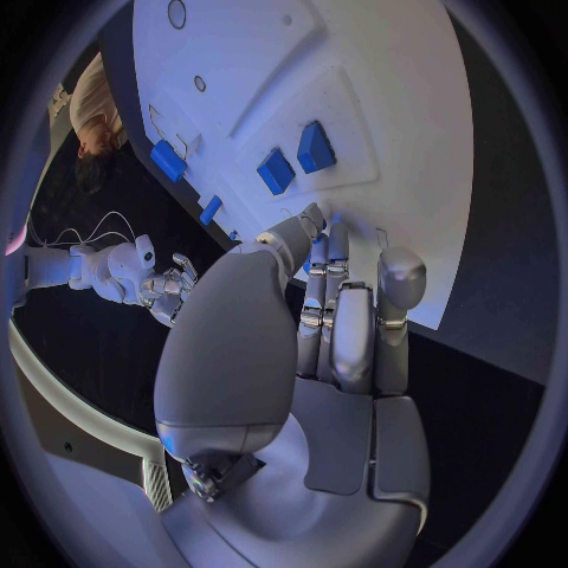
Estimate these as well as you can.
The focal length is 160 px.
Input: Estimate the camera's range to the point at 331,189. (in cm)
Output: The depth is 10.8 cm.
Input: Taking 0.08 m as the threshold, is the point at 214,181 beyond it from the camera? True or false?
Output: True.
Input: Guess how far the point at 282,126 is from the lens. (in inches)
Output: Roughly 3.2 in from the viewpoint.
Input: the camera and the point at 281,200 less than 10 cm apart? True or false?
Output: False.
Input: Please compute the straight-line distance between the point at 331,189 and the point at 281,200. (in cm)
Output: About 6.2 cm apart.
